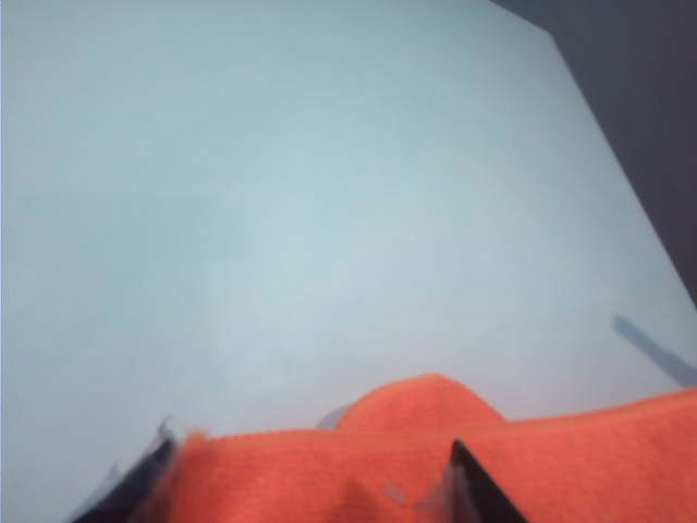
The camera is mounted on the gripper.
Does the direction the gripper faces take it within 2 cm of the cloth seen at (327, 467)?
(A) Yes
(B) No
B
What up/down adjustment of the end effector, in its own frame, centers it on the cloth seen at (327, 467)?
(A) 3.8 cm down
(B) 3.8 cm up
A
